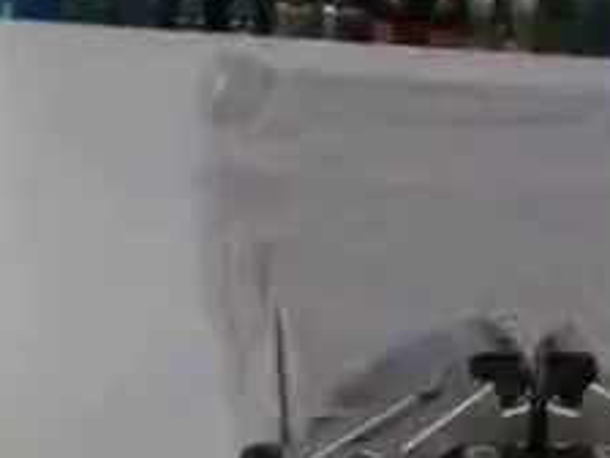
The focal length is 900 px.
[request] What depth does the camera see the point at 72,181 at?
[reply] 43.4 cm
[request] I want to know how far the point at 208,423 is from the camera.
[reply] 31.6 cm
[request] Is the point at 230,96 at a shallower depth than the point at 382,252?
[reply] nope
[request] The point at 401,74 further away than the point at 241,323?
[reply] yep
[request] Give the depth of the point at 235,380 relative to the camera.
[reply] 33.3 cm
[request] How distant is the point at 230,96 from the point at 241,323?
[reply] 18.7 cm
